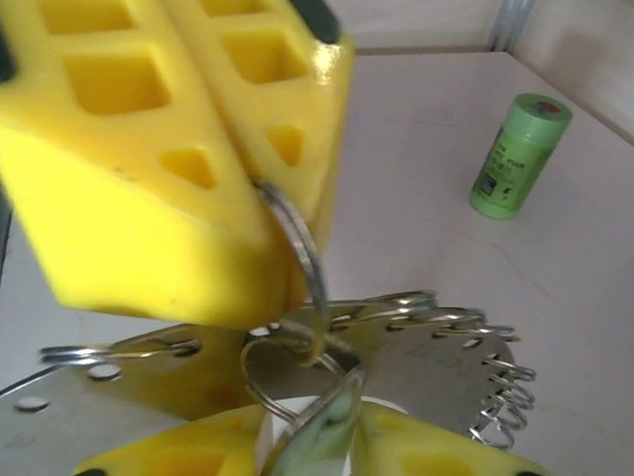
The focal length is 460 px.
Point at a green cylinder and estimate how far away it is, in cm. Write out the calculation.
Location: (519, 155)
Endpoints: (489, 216), (548, 97)
Apparent size = sqrt((548 - 489)^2 + (216 - 97)^2) = 133 px
Actual size: about 11.4 cm
Depth = focal length * actual size / apparent size = 460 * 11.4 / 133 = 39.4 cm
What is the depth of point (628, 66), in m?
0.599
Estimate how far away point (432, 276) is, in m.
0.381
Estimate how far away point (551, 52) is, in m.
0.712
